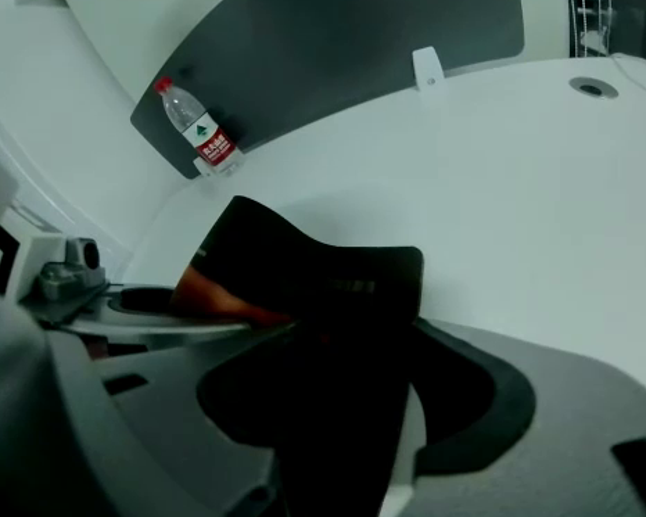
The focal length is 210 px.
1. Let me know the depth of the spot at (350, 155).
It's 22.4 cm away.
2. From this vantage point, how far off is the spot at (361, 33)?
About 17.9 cm from the camera.
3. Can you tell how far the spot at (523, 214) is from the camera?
About 9.6 cm from the camera.
